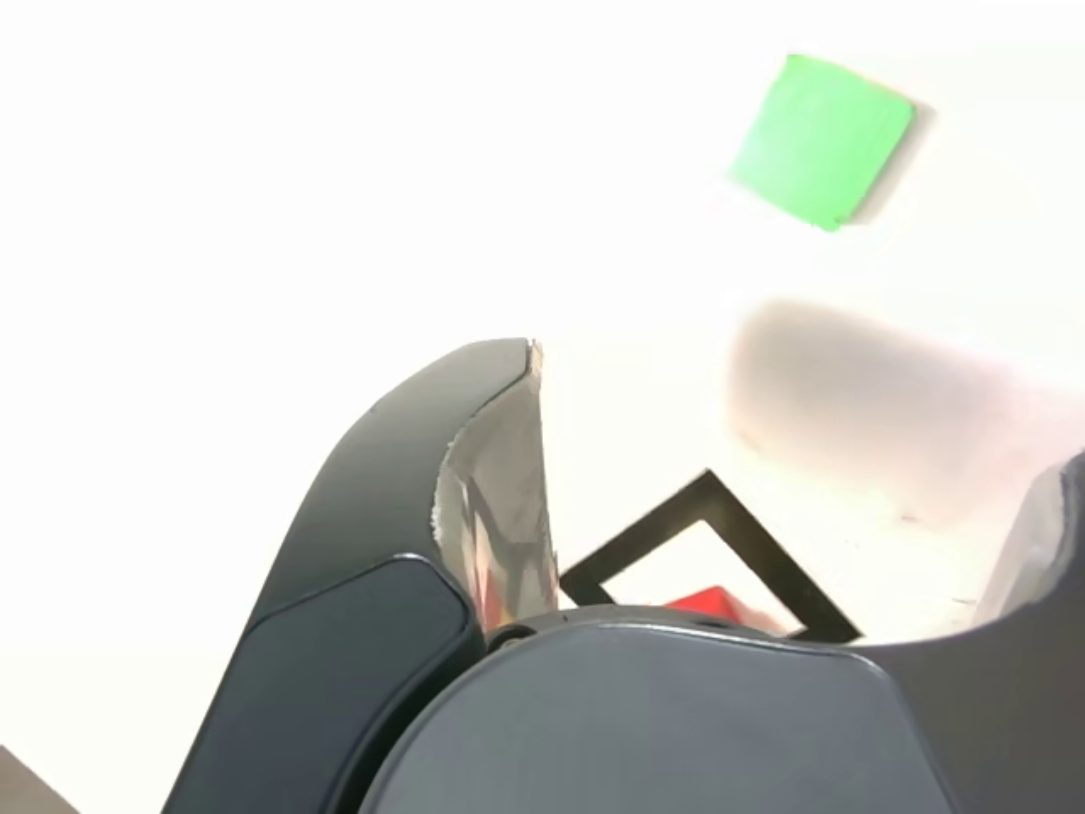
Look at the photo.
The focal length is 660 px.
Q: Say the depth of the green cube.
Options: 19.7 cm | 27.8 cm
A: 19.7 cm
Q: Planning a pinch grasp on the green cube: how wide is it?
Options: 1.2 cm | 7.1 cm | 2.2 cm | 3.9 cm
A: 3.9 cm
